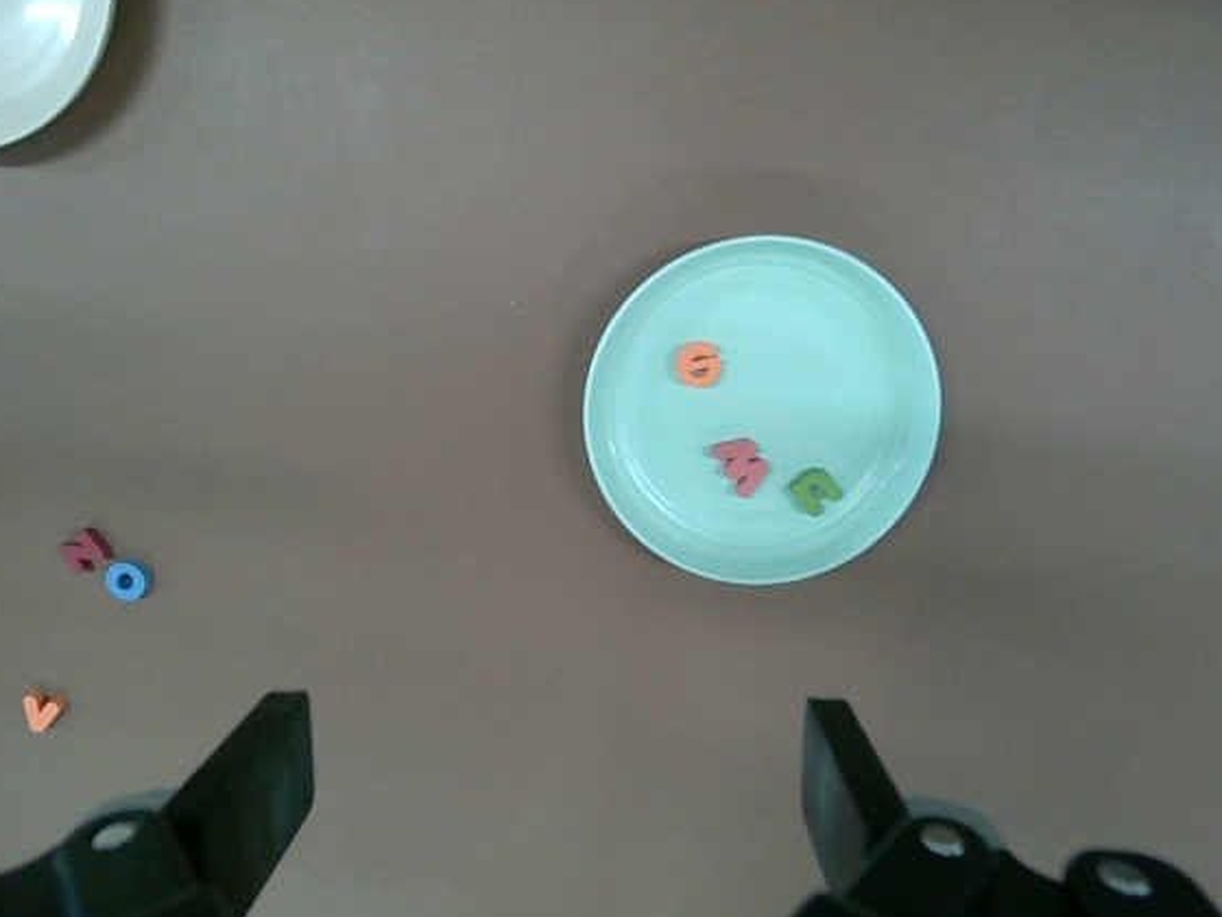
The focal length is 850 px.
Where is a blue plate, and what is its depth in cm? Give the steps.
Location: (825, 378)
Edges: (602, 490), (922, 330)
Span in the image = √((922 − 602)² + (490 − 330)²) = 358 px
Actual span ≈ 19.8 cm
Distance from the camera = focal length × actual span ÷ span in the image = 850 × 19.8 ÷ 358 = 47.0 cm
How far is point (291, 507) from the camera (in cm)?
51.6
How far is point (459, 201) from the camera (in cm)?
47.8
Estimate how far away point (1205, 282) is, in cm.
47.4
